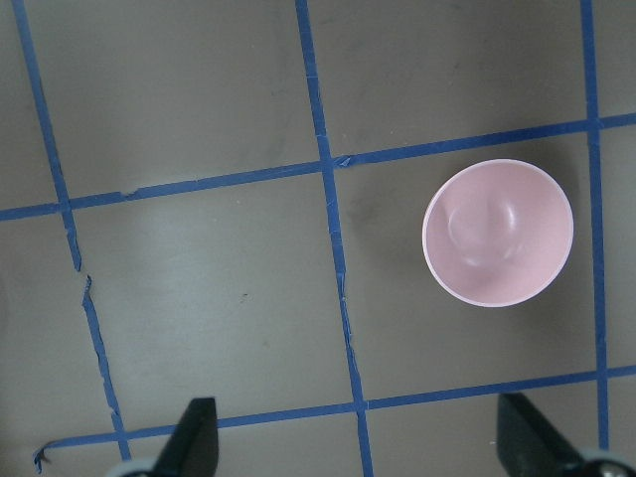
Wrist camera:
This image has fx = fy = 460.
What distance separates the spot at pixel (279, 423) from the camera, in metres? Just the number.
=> 0.461
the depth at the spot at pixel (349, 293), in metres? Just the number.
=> 0.434
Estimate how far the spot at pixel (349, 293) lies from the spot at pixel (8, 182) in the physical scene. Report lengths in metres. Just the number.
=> 0.330
